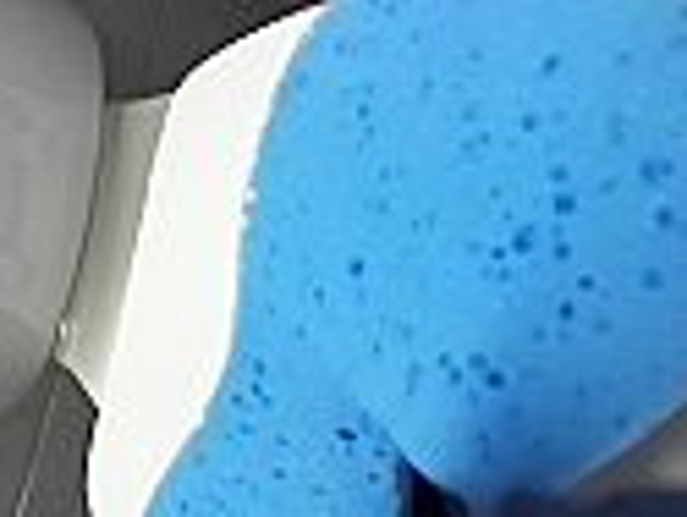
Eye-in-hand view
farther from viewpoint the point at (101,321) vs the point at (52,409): The point at (52,409)
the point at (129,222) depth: 35.6cm
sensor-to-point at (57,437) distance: 63.9cm
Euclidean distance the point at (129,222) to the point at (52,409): 39.9cm
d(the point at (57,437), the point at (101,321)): 37.6cm
